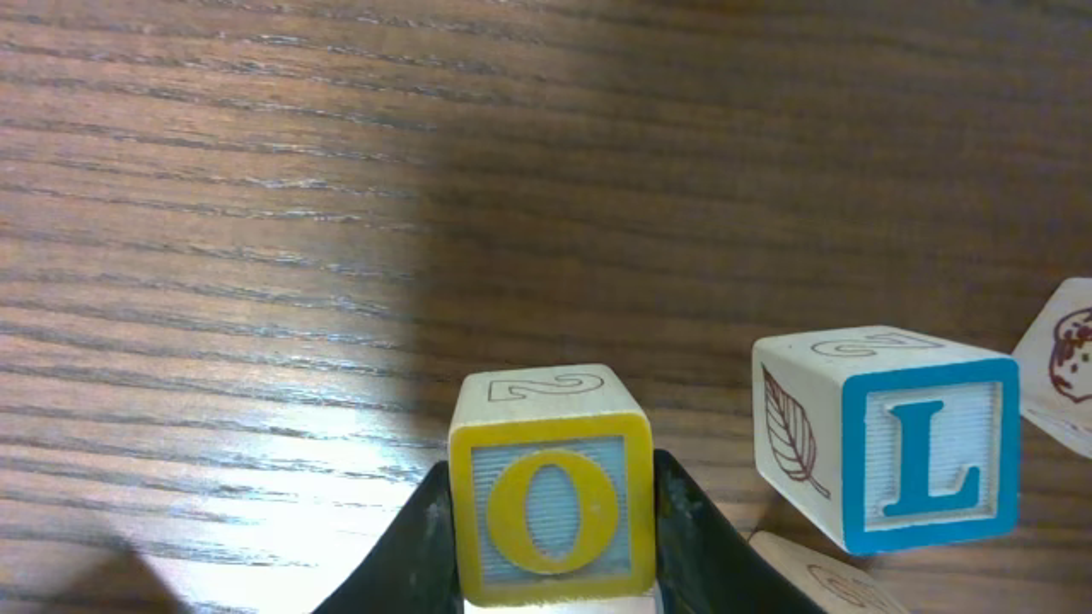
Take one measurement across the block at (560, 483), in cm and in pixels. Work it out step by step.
Actual size ≈ 3.0 cm
Endpoints: (453, 492), (652, 476)
Size in the image = √((652 − 453)² + (492 − 476)²) = 200 px
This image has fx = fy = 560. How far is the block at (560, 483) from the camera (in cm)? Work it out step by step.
Distance = focal length × actual size ÷ size in the image = 560 × 3.0 ÷ 200 = 8.4 cm
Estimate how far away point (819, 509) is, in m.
0.092
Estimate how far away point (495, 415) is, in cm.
8.4
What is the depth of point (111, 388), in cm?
10.3
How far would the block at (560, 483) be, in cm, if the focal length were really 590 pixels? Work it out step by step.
Distance = focal length × actual size ÷ size in the image = 590 × 3.0 ÷ 200 = 8.8 cm
